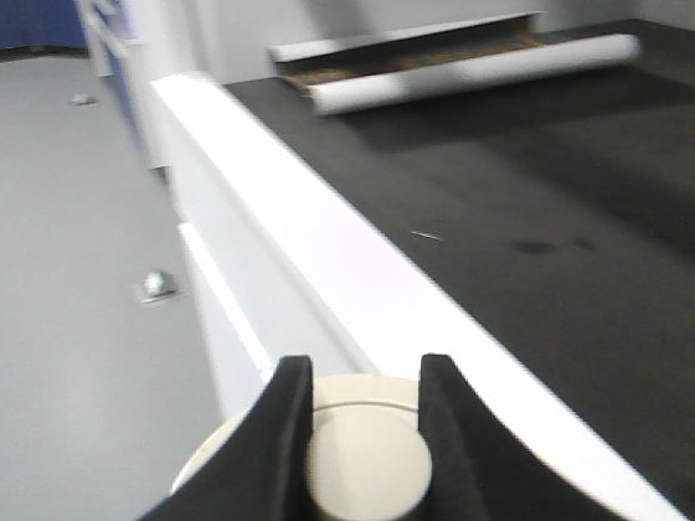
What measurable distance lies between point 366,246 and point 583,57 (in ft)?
1.574

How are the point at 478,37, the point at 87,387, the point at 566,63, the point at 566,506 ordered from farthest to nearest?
the point at 87,387 → the point at 478,37 → the point at 566,63 → the point at 566,506

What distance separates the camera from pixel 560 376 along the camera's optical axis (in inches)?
12.76

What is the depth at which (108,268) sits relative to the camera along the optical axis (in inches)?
81.15

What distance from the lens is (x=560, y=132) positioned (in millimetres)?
613

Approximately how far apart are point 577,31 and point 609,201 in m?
0.601

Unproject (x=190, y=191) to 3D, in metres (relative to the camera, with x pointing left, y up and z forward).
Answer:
(0.185, 0.081, 0.726)

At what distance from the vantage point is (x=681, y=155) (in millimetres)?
555

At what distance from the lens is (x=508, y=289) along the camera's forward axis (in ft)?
1.282

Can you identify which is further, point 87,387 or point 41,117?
point 41,117

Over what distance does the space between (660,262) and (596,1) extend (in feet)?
2.376

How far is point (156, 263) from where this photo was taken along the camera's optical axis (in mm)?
2087

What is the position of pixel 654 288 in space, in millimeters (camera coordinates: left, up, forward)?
(-193, -18, 385)

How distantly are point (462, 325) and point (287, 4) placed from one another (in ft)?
1.894

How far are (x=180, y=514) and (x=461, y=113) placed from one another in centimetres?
64.6

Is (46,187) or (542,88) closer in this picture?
(542,88)

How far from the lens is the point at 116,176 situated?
8.946 ft

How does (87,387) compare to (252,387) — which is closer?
(252,387)

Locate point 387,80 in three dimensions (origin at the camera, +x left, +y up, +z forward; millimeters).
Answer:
(-44, 196, 659)

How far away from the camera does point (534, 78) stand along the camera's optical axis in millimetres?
721

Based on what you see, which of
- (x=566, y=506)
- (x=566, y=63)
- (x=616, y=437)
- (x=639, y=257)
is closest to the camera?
(x=566, y=506)

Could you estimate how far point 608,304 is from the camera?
0.374 meters

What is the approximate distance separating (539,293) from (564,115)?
0.338 m
